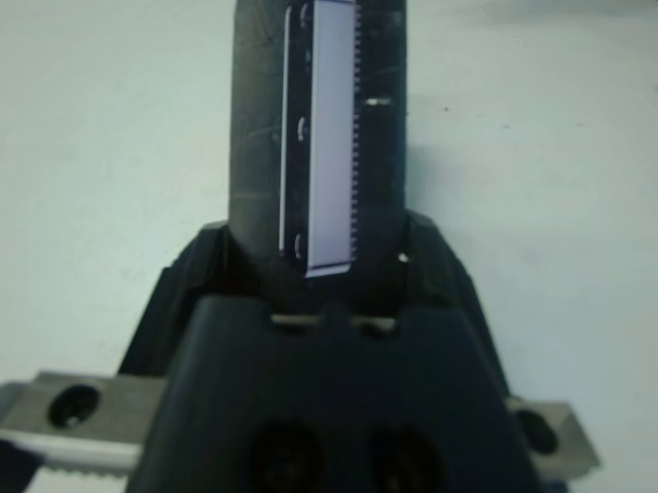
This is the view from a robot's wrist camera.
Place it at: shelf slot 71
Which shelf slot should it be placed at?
Shelf slot 71
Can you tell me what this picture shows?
A close view of a black gripper with a dark object between its jaws, which has a pale strip with a toothed edge along it, all over a whitish surface.
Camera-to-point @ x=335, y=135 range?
~9cm
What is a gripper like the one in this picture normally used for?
It is normally used for grasping and holding objects so they can be picked up or moved.
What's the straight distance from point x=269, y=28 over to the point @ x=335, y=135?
~4cm
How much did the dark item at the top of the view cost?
Can't tell from the photo.
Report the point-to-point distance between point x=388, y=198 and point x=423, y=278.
~3cm
